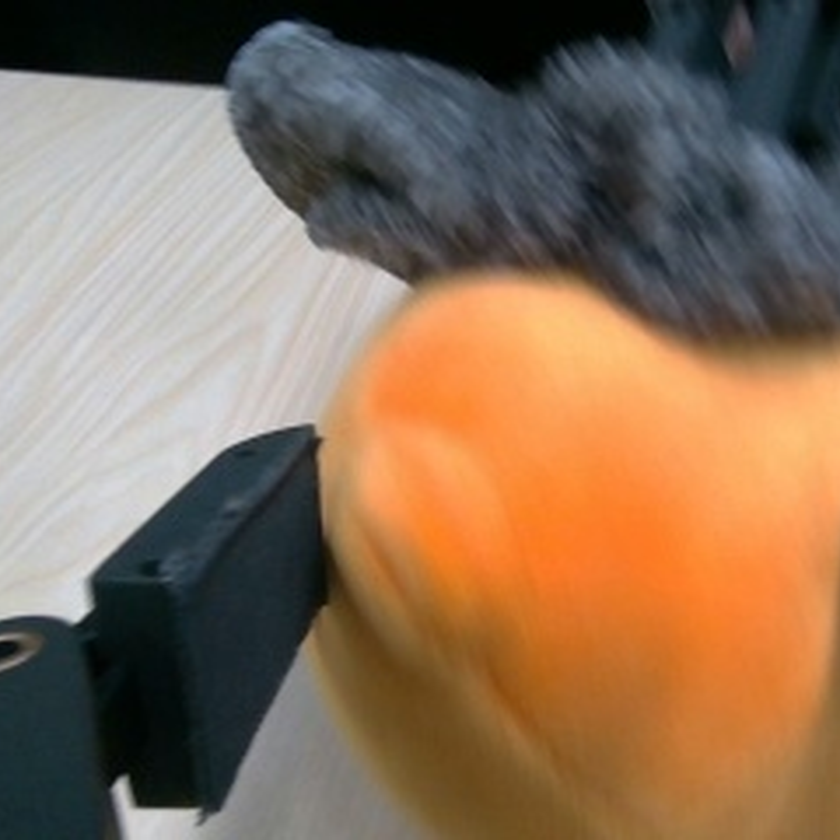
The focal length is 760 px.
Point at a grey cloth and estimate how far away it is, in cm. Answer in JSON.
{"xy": [596, 173], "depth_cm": 11.3}
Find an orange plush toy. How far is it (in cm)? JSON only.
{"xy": [617, 666], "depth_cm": 8.4}
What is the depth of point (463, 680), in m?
0.084
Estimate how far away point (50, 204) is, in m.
0.344
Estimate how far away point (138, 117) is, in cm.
41.7
